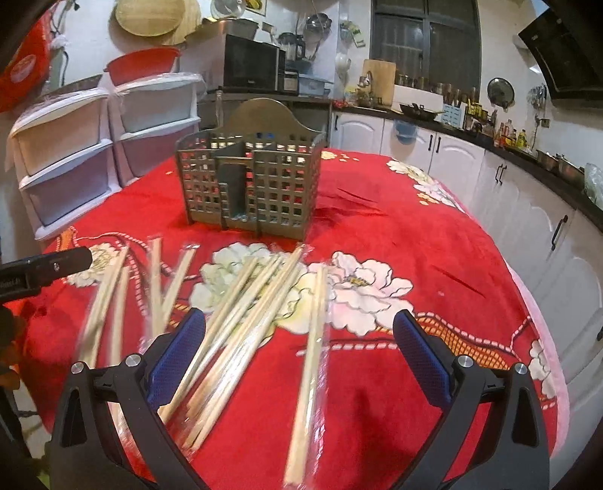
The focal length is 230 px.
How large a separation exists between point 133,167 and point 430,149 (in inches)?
70.47

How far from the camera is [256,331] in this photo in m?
0.171

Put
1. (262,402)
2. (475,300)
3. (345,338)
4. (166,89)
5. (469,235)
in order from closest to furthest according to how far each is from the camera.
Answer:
(262,402), (345,338), (475,300), (469,235), (166,89)

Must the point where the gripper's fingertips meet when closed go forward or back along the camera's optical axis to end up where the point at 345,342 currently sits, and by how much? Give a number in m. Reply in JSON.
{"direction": "forward", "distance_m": 0.036}

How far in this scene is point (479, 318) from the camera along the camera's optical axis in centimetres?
17.5

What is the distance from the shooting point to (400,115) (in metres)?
1.403

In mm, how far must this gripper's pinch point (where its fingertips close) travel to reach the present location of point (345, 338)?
62

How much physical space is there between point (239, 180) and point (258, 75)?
3.105 ft

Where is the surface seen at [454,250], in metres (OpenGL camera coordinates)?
(0.210, -0.003, -0.263)

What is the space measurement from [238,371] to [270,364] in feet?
0.078

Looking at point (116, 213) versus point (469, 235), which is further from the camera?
point (116, 213)

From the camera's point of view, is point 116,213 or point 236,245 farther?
point 116,213

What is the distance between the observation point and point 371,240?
27.5cm

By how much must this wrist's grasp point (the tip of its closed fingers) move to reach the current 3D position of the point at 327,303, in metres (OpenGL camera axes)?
(0.023, -0.013, -0.069)

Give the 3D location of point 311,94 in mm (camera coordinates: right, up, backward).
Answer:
(90, 1094, -1393)

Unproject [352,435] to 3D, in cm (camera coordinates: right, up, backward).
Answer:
(3.3, -11.4, -10.3)

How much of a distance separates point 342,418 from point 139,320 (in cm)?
18.0

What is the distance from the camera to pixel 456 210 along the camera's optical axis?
366mm

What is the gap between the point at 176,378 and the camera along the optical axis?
71 mm

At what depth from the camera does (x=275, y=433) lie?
0.350 feet

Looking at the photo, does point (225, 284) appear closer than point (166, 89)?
Yes

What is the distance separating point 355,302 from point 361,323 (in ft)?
0.077

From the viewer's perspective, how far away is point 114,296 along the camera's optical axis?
178 mm

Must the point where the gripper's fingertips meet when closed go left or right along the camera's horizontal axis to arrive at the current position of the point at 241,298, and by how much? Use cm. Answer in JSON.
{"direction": "left", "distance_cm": 5.2}

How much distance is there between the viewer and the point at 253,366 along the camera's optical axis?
0.479 ft

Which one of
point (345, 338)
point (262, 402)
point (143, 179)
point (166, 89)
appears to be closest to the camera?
point (262, 402)

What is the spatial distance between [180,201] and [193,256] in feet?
0.544
